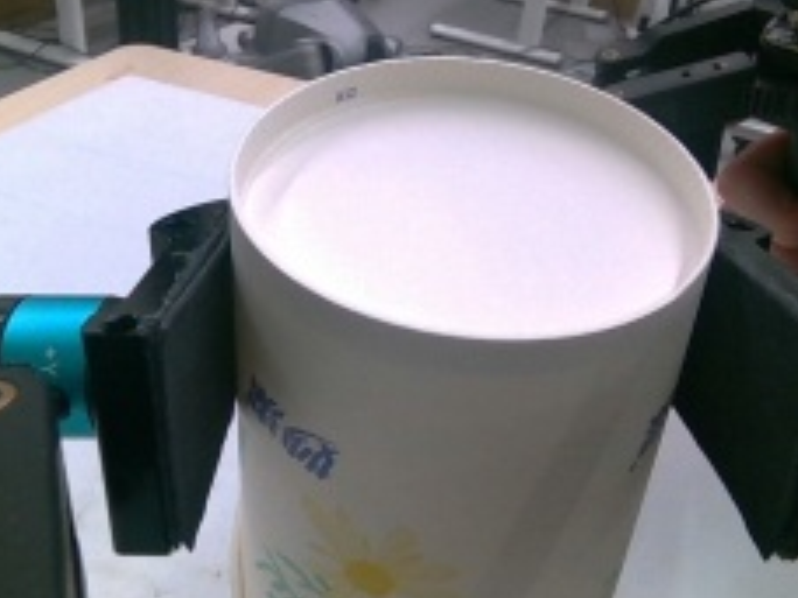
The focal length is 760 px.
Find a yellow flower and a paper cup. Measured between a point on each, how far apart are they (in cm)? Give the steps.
Yellow flower: at (379, 575), depth: about 8.8 cm
Paper cup: at (477, 211), depth: about 8.8 cm
Offset in the image plane: about 4.4 cm
Depth offset = 8.8 - 8.8 = 0.0 cm
Straight-line distance = sqrt(offset in the image plane^2 + depth offset^2) = sqrt(4.4^2 + 0.0^2) = 4.4 cm
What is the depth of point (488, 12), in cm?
318.5
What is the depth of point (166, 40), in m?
1.401
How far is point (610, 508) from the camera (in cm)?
8.9
